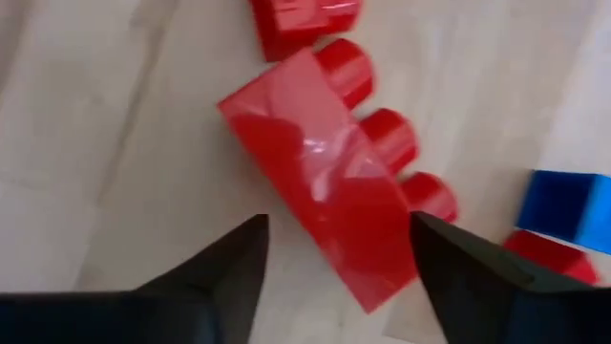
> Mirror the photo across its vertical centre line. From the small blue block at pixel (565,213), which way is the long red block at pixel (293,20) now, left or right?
Right.
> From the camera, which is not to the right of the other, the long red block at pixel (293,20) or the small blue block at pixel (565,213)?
The long red block.
